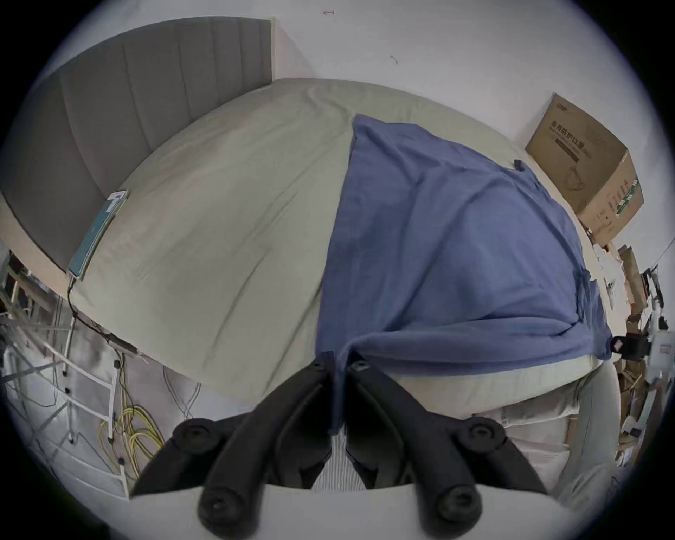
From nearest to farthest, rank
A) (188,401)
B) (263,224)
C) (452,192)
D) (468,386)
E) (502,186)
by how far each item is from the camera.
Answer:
(188,401) → (468,386) → (263,224) → (452,192) → (502,186)

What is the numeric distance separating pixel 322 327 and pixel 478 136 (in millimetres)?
759

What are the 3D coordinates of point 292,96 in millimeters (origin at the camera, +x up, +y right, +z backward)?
(505, -131, -426)

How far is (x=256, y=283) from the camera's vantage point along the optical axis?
15.3 cm

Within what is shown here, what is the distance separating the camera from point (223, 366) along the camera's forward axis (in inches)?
4.73

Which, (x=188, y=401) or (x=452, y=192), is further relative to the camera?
(x=452, y=192)

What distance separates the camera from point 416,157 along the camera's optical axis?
0.275m

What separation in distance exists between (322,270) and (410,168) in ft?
0.679

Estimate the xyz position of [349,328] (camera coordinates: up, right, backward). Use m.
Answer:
(-0.042, 0.008, -0.141)

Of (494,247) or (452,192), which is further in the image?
(452,192)

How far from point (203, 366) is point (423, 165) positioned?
363 millimetres

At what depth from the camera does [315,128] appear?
0.976 ft

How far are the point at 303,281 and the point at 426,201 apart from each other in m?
0.173

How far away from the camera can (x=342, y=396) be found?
8.9cm

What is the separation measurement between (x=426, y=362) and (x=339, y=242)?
0.125 m

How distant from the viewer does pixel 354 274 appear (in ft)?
0.539

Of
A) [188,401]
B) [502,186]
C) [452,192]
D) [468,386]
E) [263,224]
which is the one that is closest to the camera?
[188,401]

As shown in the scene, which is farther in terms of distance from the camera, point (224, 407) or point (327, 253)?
point (327, 253)

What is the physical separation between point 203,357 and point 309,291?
0.327 feet

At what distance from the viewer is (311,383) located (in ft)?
0.251

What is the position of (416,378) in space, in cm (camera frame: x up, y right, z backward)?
(-8.3, 6.1, -13.4)

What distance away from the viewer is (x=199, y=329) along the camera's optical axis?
0.130 m

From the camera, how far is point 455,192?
23.5cm
